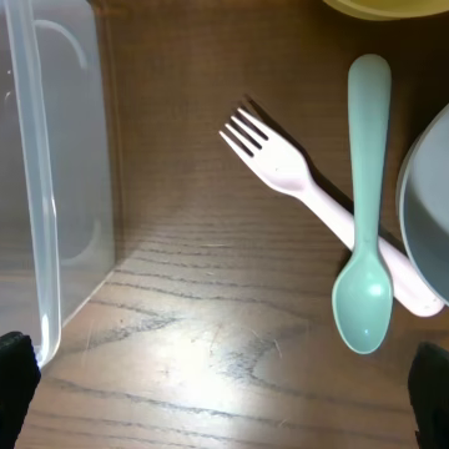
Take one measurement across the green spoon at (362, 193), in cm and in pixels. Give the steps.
Physical size ≈ 16.7 cm
Edge pixels: (362, 56), (362, 353)
Apparent size = 353 − 56 = 297 px
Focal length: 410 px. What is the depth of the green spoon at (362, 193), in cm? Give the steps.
Depth = focal length × physical size / apparent size = 410 × 16.7 / 297 = 23.1 cm
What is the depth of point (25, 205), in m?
0.254
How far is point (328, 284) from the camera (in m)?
0.241
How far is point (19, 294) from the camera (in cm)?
26.7
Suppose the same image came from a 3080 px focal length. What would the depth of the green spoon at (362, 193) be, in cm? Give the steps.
Depth = focal length × physical size / apparent size = 3080 × 16.7 / 297 = 173.2 cm
